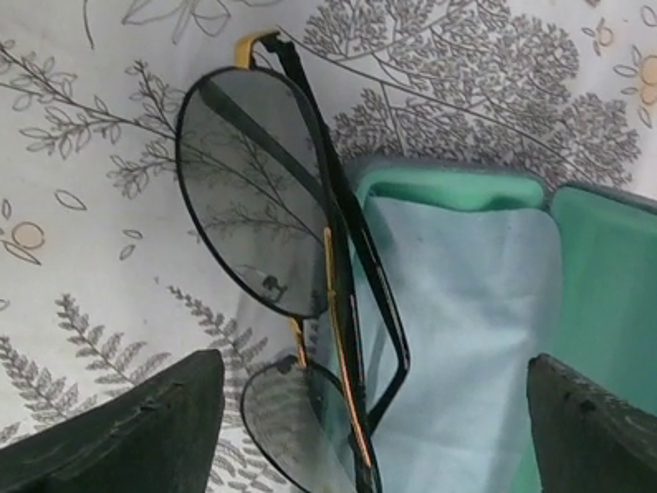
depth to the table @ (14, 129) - 16.6 centimetres.
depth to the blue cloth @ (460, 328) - 20.7 centimetres.
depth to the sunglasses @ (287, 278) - 20.0 centimetres.
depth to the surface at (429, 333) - 20.5 centimetres.
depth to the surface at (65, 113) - 16.9 centimetres.
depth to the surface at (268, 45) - 17.7 centimetres.
